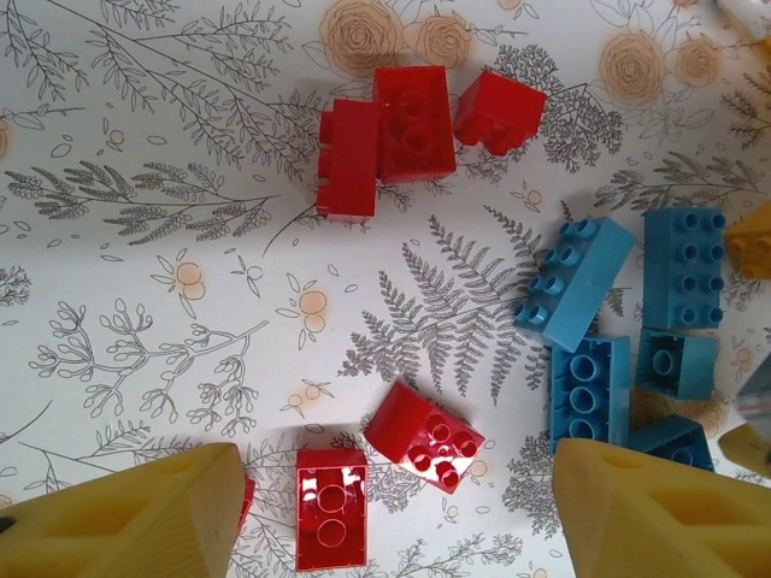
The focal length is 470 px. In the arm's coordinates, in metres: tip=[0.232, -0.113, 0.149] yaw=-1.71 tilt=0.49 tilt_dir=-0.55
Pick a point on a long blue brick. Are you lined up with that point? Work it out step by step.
Long blue brick: pixel (676, 438)
Spot straight below the gripper: (338, 360)
Error right in the picture ≈ 0.172 m
Error up in the picture ≈ -0.048 m
Picture right, in the arm's axes = (cos(yaw), sin(yaw)) = (cos(-1.71), sin(-1.71)) = (-0.139, -0.990)
Picture up, in the arm's axes = (-sin(yaw), cos(yaw)) = (0.990, -0.139)
Move = error right × picture right + error up × picture up = 0.172 × (-0.139, -0.990) + (-0.048) × (0.990, -0.139) = (-0.071, -0.164) m
Goal = tip + move = (0.232, -0.113) + (-0.071, -0.164) = (0.161, -0.277) m
Distance to move = √((-0.071)² + (-0.164)²) = 0.179 m
Lined up (within 0.02 m)? 0.179 ≥ 0.02, so no
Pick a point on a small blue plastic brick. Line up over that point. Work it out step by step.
Small blue plastic brick: pixel (580, 270)
Spot straight below the gripper: (338, 360)
Error right in the picture ≈ 0.109 m
Error up in the picture ≈ 0.041 m
Picture right, in the arm's axes = (cos(yaw), sin(yaw)) = (cos(-1.71), sin(-1.71)) = (-0.139, -0.990)
Picture up, in the arm's axes = (-sin(yaw), cos(yaw)) = (0.990, -0.139)
Move = error right × picture right + error up × picture up = 0.109 × (-0.139, -0.990) + 0.041 × (0.990, -0.139) = (0.025, -0.114) m
Goal = tip + move = (0.232, -0.113) + (0.025, -0.114) = (0.257, -0.227) m
Distance to move = √(0.025² + (-0.114)²) = 0.117 m
Lined up already (within 0.02 m)? 0.117 ≥ 0.02, so no
